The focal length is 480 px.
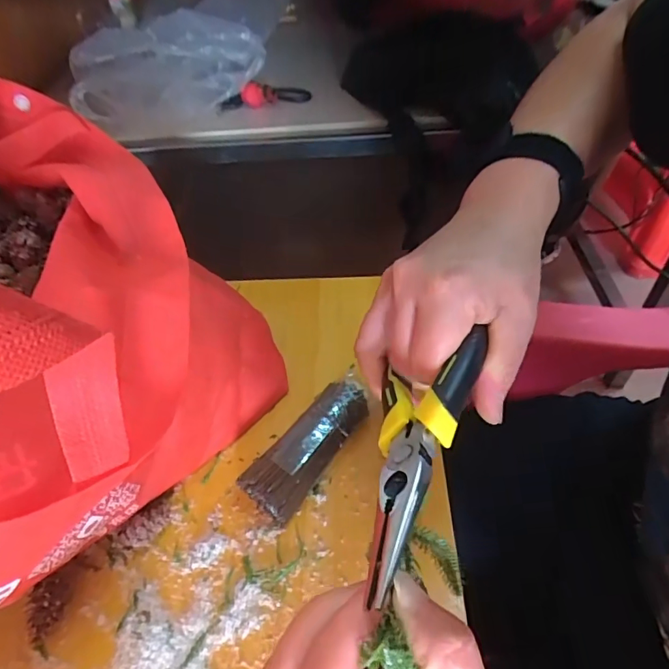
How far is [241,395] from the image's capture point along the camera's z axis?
1.150 ft

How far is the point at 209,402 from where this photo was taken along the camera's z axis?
0.322 meters

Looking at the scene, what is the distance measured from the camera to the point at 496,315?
22.2 cm

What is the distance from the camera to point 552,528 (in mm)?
382

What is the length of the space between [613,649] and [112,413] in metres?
0.374

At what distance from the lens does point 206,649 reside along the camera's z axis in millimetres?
267

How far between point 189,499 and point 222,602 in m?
0.072

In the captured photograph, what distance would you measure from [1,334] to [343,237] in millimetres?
638

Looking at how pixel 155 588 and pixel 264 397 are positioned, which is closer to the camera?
pixel 155 588

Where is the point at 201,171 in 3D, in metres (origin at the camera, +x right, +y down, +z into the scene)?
(-0.178, -0.217, 0.641)

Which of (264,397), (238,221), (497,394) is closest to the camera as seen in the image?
(497,394)

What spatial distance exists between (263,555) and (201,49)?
0.593m

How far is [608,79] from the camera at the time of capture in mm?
299

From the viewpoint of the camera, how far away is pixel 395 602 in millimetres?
154

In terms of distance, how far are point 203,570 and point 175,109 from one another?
0.572 m

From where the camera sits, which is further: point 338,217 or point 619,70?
point 338,217

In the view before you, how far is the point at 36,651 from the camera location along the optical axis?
0.891ft

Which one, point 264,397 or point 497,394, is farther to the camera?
point 264,397

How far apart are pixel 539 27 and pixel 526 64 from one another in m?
0.112

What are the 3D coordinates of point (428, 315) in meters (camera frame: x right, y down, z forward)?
(0.042, -0.008, 0.217)

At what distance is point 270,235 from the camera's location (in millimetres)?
727

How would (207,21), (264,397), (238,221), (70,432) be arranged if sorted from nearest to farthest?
(70,432), (264,397), (207,21), (238,221)

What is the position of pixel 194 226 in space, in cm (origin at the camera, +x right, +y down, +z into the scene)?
(-21.2, -16.3, 72.6)
